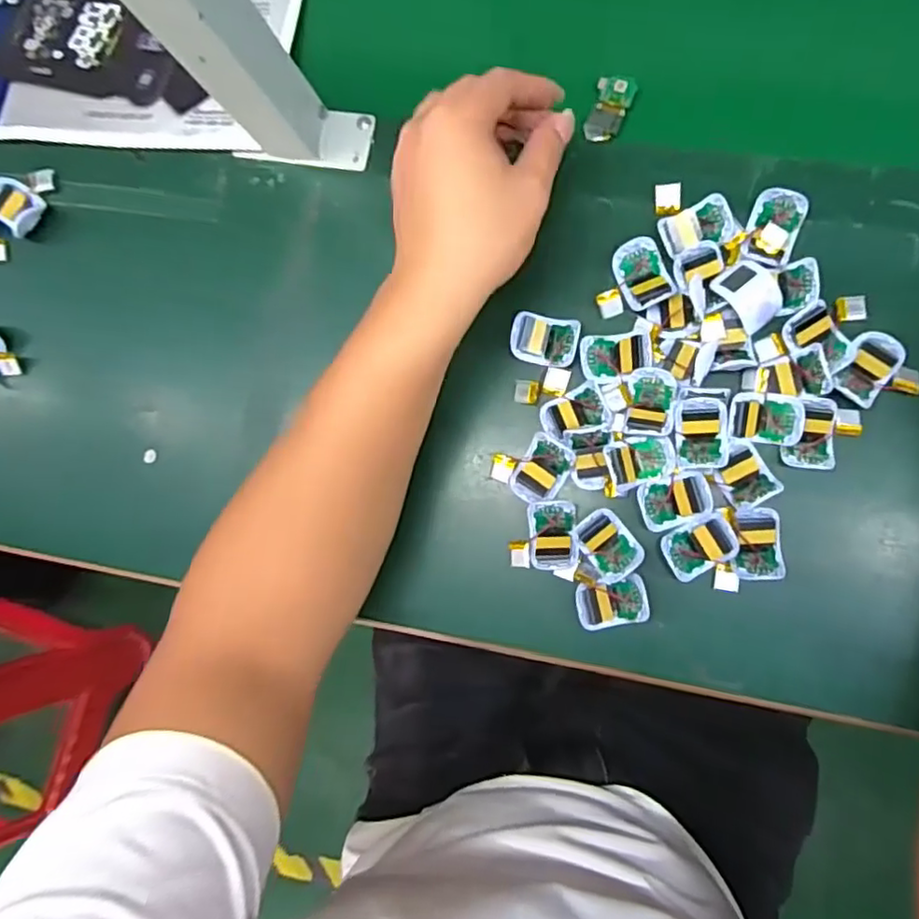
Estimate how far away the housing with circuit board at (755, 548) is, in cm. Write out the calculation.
Endpoints: (759, 507), (759, 581)
True size ≈ 4.4 cm
Apparent size = 581 - 507 = 74 px
Focal length ≈ 630 px
Distance = focal length · true size / apparent size = 630 · 4.4 / 74 = 37.5 cm
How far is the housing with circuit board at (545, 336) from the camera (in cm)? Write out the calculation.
Endpoints: (510, 334), (578, 347)
True size ≈ 4.3 cm
Apparent size = √((578 - 510)² + (347 - 334)²) = 69 px
Distance = focal length · true size / apparent size = 630 · 4.3 / 69 = 39.3 cm
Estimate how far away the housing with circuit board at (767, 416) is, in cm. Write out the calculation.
Endpoints: (730, 419), (804, 419)
True size ≈ 4.4 cm
Apparent size = 804 - 730 = 74 px
Distance = focal length · true size / apparent size = 630 · 4.4 / 74 = 37.5 cm
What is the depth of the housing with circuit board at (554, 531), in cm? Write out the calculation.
Endpoints: (550, 500), (550, 571)
True size ≈ 4.4 cm
Apparent size = 571 - 500 = 71 px
Distance = focal length · true size / apparent size = 630 · 4.4 / 71 = 39.0 cm
